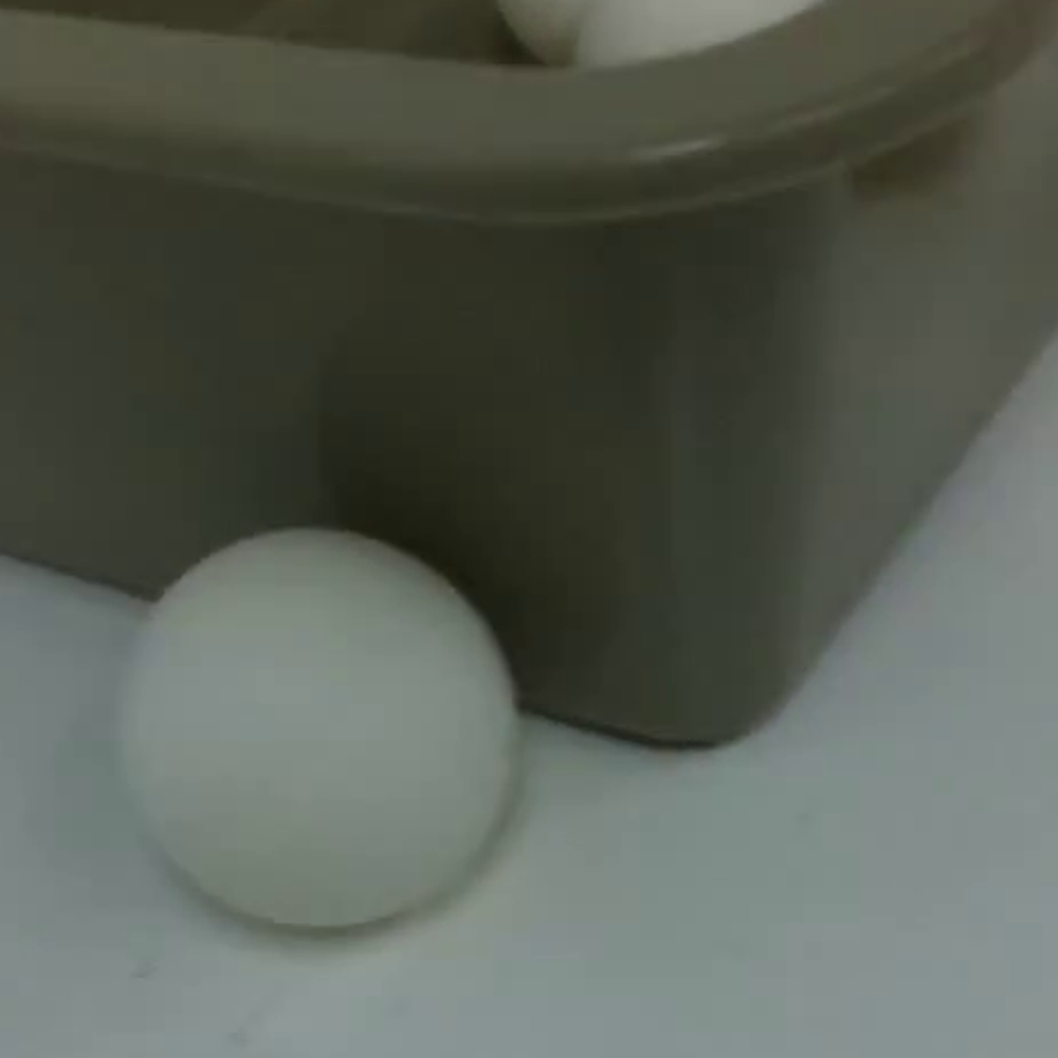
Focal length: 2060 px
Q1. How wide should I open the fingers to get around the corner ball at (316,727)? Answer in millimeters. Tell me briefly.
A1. The breadth of the corner ball at (316,727) is about 38 millimeters.

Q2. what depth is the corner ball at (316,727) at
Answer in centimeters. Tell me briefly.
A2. Looking through the camera, the corner ball at (316,727) is about 19.1 centimeters away.

